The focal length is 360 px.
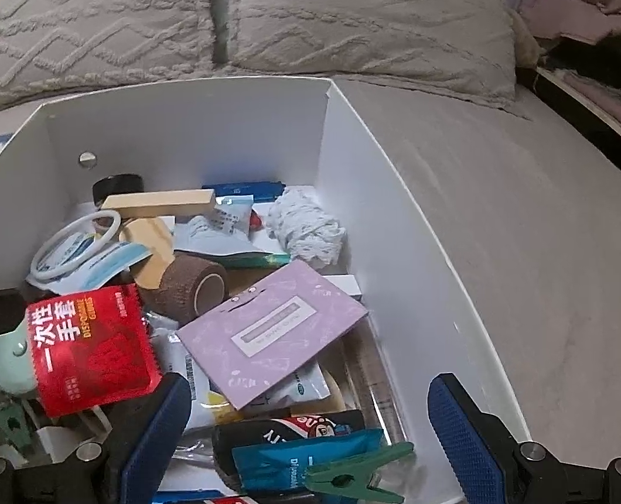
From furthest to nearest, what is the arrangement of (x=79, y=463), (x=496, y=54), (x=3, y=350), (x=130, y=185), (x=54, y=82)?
1. (x=496, y=54)
2. (x=54, y=82)
3. (x=130, y=185)
4. (x=3, y=350)
5. (x=79, y=463)

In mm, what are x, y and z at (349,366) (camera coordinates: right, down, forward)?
(23, 68, 207)

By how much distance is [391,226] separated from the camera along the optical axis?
0.199m

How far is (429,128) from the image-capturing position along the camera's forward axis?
0.547m

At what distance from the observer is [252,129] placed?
307 millimetres

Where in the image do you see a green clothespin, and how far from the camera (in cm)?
(355, 476), 13.0 cm

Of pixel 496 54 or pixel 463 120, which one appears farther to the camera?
pixel 496 54

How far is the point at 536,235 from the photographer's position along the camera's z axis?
38.5 centimetres

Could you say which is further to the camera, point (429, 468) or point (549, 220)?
point (549, 220)

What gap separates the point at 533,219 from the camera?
409 mm

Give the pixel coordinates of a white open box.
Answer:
(190,130)

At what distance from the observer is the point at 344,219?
0.279 meters

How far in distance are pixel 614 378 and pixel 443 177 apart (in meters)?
0.317

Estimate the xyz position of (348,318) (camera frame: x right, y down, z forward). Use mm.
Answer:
(22, 38, 202)

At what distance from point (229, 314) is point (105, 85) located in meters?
0.609

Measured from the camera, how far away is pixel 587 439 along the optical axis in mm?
204

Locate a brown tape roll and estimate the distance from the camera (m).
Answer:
(190, 285), 0.200 m

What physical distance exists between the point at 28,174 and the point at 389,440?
320 mm

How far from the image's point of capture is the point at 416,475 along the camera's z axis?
0.517 ft

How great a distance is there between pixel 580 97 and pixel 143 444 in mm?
1144
